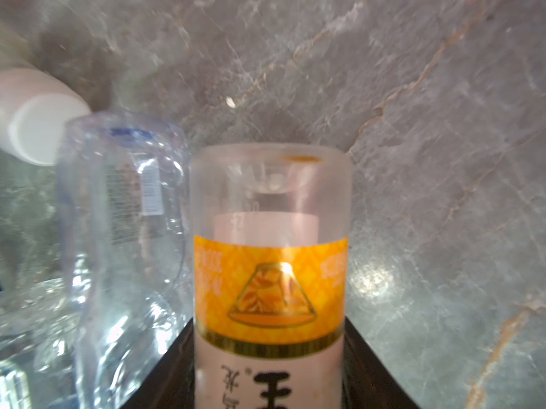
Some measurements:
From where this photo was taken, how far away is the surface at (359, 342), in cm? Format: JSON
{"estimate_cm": 7.7}
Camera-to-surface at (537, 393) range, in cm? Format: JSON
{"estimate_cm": 12.3}
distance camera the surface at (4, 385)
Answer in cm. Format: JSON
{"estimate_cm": 8.9}
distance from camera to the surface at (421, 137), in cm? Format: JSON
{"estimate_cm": 12.0}
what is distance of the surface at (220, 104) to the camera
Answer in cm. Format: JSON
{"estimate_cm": 12.8}
